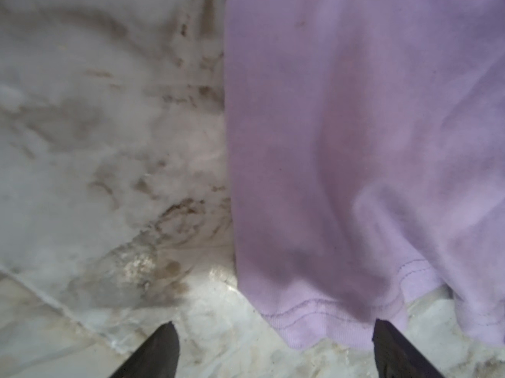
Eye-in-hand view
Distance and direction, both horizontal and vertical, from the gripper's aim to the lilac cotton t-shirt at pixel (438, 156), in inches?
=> right by 2.6, up by 2.1
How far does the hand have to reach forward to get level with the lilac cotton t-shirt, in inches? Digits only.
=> 1.4
